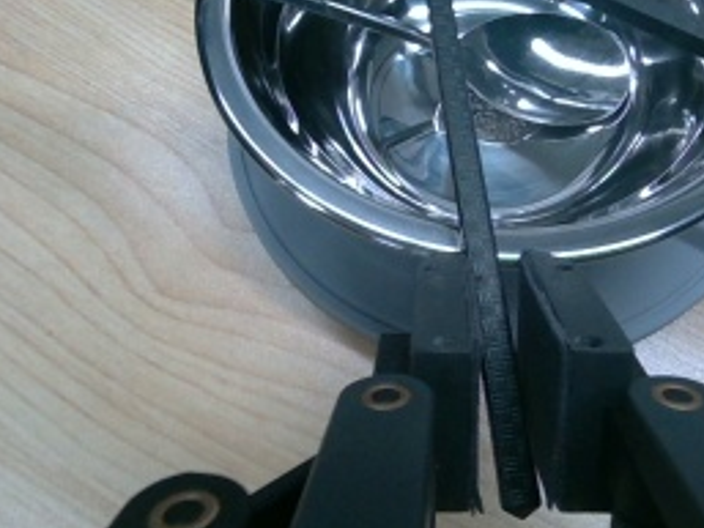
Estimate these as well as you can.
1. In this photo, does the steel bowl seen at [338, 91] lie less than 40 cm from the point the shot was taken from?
Yes
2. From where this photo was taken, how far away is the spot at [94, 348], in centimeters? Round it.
~17 cm
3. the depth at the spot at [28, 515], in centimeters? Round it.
~15 cm
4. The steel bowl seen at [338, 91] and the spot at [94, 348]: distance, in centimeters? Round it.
~9 cm
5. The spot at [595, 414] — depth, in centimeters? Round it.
~7 cm
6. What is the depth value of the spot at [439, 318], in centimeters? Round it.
~8 cm
